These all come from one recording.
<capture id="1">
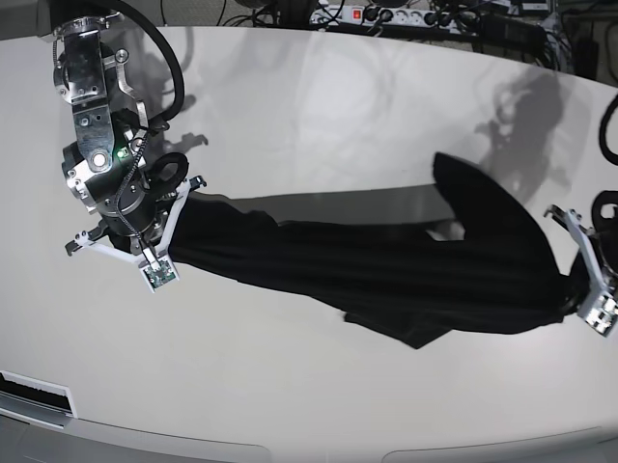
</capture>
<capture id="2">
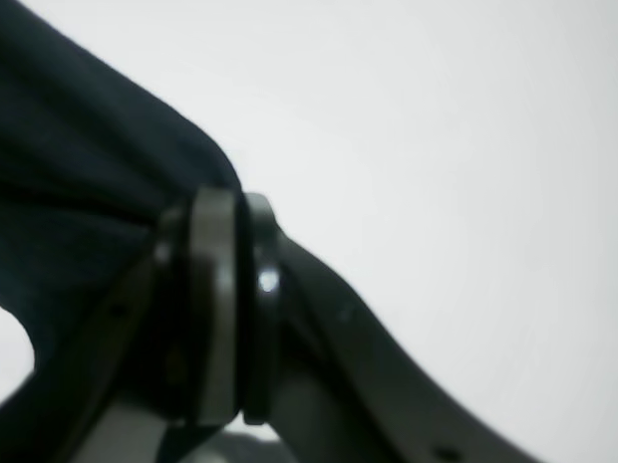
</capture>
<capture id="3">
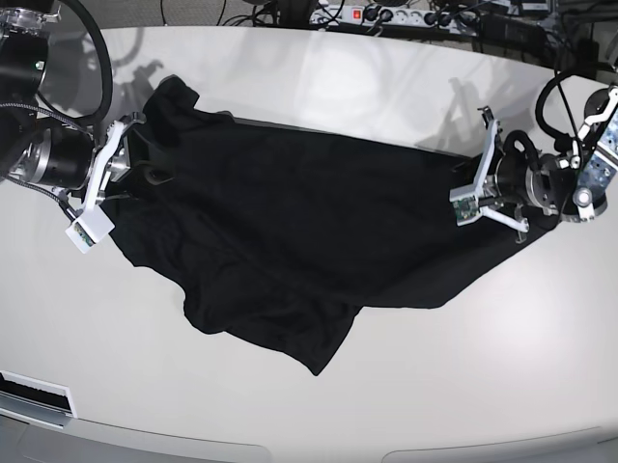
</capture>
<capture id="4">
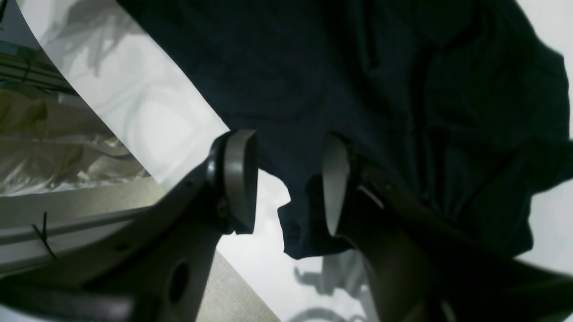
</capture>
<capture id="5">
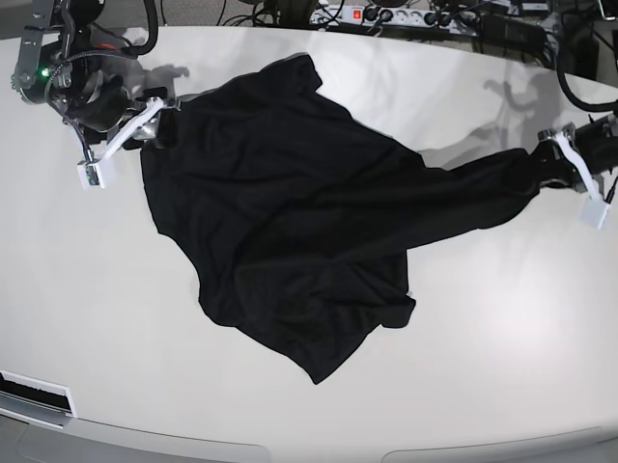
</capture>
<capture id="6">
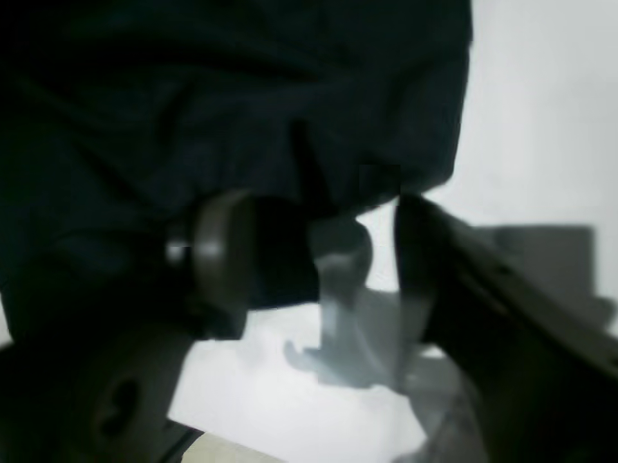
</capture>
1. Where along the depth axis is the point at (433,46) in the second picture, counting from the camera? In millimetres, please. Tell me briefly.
Somewhere near 266 mm.
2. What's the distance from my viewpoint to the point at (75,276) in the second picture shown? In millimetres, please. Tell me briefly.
Approximately 160 mm.
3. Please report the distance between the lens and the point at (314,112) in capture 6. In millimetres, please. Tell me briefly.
I'd estimate 139 mm.
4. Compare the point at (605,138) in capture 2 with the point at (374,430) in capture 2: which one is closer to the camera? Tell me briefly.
Looks like the point at (374,430) in capture 2.
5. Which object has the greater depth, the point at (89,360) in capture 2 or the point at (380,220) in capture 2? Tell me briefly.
That's the point at (380,220) in capture 2.
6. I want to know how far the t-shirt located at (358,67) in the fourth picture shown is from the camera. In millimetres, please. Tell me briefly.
The camera is 228 mm from the t-shirt located at (358,67) in the fourth picture shown.
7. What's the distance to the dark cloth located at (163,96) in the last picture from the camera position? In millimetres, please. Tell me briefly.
Close to 160 mm.
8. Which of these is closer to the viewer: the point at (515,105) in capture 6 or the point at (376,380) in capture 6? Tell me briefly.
the point at (515,105) in capture 6
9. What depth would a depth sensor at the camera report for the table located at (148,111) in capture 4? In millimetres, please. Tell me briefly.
The table located at (148,111) in capture 4 sits about 303 mm away.
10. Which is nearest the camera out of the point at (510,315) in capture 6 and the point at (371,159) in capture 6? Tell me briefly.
Closer: the point at (510,315) in capture 6
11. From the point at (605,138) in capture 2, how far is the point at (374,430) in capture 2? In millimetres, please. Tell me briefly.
Roughly 328 mm in a straight line.
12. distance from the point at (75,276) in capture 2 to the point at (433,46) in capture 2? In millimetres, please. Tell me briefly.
192 mm or so.
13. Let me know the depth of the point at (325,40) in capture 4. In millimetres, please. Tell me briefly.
About 237 mm.
